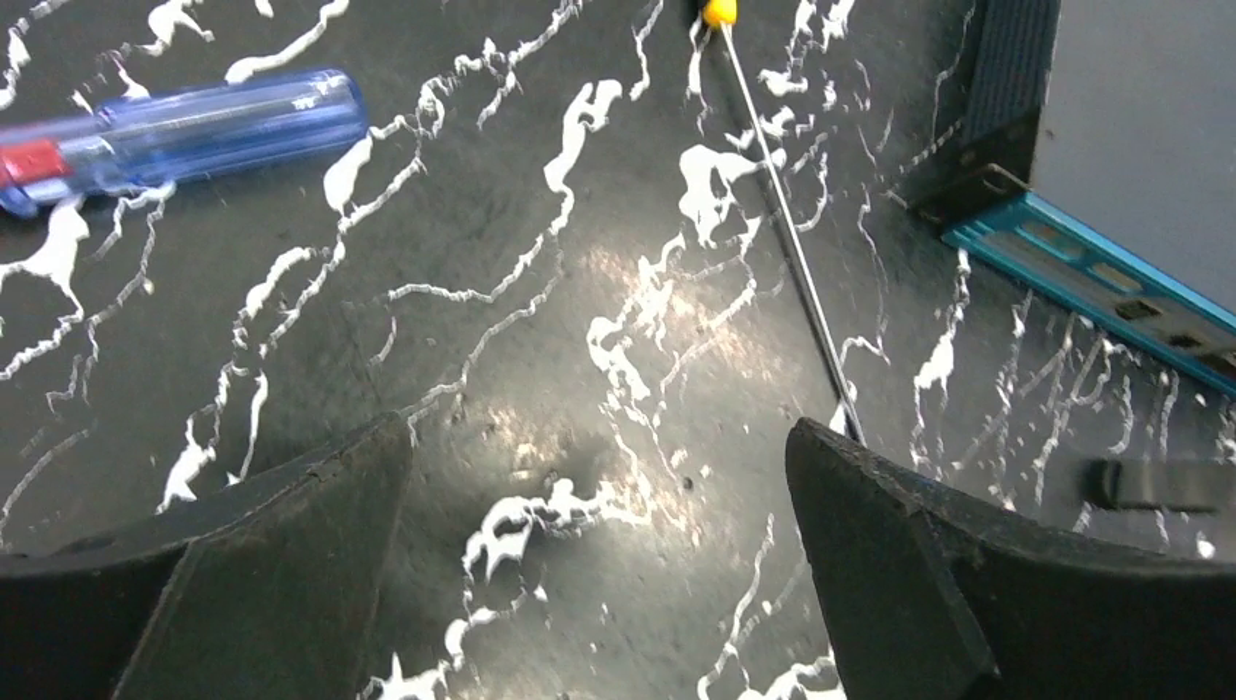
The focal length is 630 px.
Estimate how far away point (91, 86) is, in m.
0.185
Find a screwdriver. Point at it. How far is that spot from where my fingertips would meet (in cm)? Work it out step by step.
Where the fingertips would meet: at (596, 431), depth ≈ 14.9 cm
Screwdriver: at (190, 130), depth ≈ 18.2 cm
Ahead = object depth - fingertip depth = 18.2 - 14.9 = 3.3 cm
Right of the fingertips ≈ -11.9 cm
Down from the fingertips ≈ -8.4 cm
Distance = √(ahead² + right² + down²) = √(3.3² + (-11.9)² + (-8.4)²) = 14.9 cm
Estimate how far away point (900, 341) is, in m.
0.263
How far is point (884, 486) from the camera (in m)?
0.101
